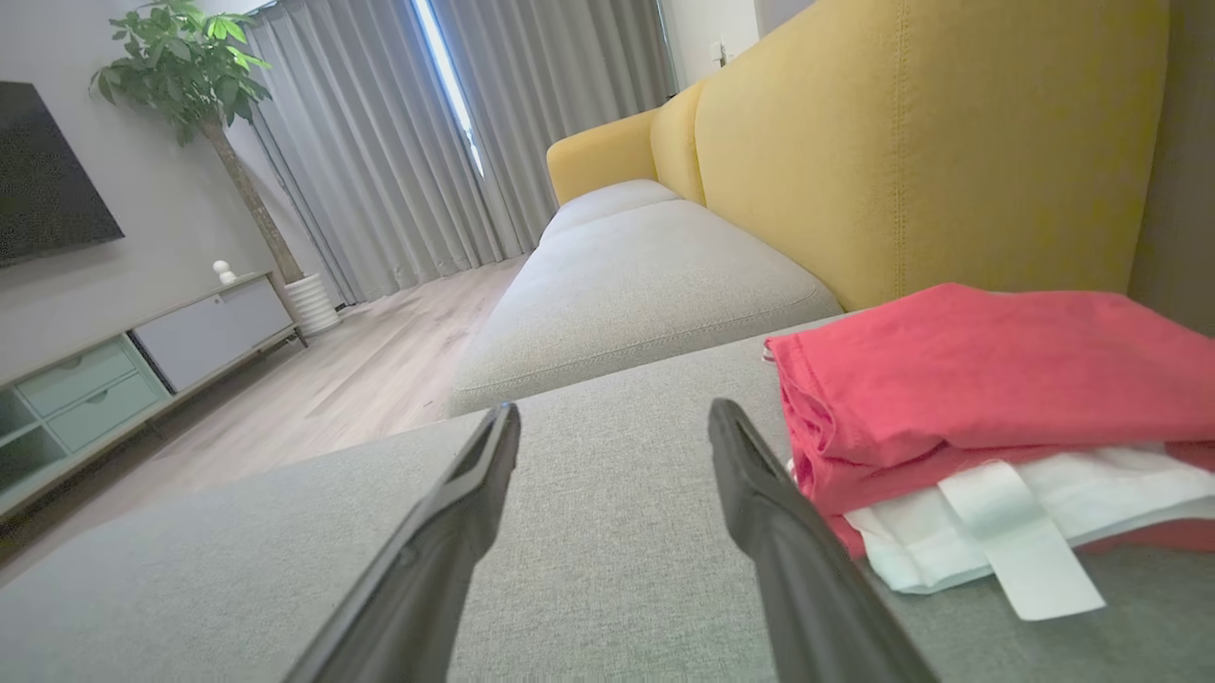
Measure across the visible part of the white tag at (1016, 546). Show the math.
Actual size: about 2.6 cm
Opposite edges: (990, 563), (1053, 524)
Apparent size = sqrt((1053 - 990)^2 + (563 - 524)^2) = 74 px
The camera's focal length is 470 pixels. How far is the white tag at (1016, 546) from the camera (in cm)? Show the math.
Depth = focal length * actual size / apparent size = 470 * 2.6 / 74 = 16.5 cm
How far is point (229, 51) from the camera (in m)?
2.492
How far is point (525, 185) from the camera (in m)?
3.474
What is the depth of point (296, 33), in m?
3.050
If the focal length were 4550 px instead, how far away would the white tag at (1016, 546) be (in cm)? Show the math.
Depth = focal length * actual size / apparent size = 4550 * 2.6 / 74 = 159.9 cm
